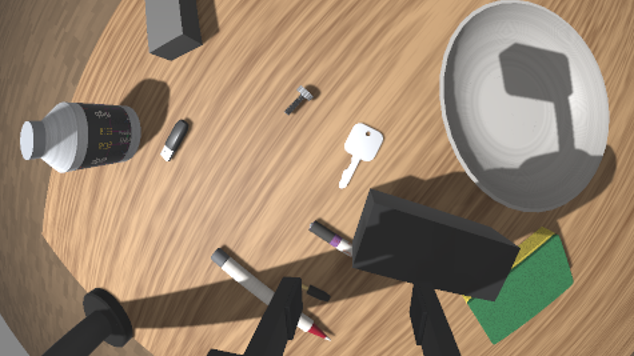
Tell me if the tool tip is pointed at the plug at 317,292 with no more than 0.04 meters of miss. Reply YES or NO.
NO
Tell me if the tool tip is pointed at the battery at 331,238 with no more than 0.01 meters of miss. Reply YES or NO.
NO
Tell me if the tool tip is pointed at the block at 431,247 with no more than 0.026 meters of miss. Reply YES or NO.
NO
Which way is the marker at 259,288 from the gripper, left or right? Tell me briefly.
Left, no doubt.
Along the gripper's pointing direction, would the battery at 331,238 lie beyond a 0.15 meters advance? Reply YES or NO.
NO
